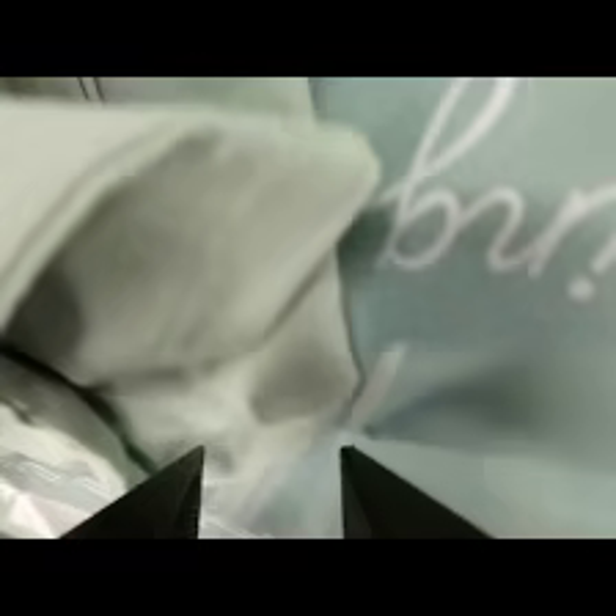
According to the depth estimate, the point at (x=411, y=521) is 0.141 m from the camera.
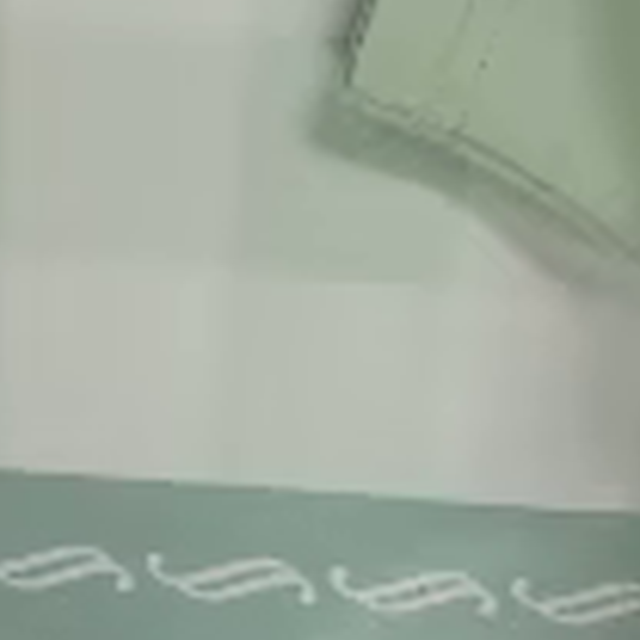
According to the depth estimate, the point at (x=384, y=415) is 0.303 m from the camera.
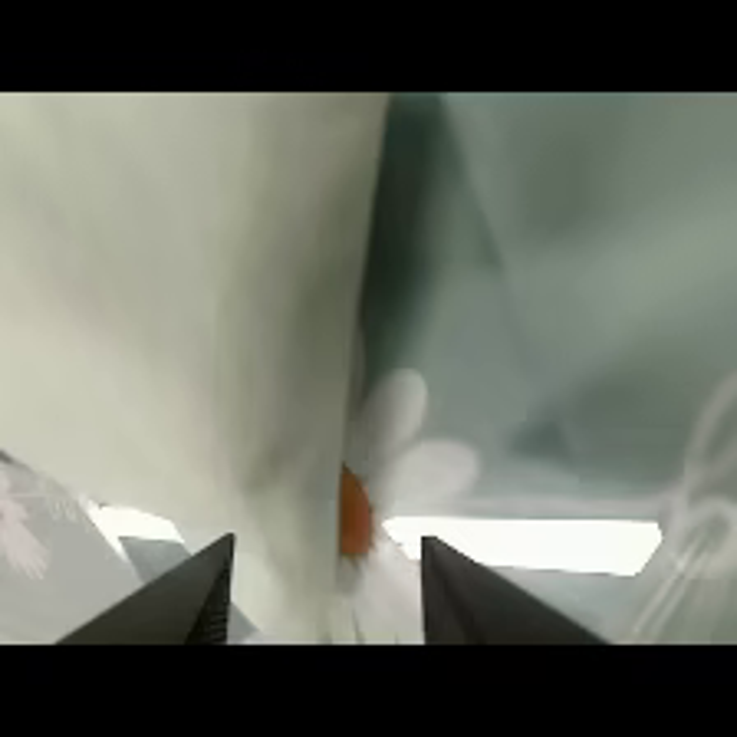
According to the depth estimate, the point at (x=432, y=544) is 0.188 m from the camera.
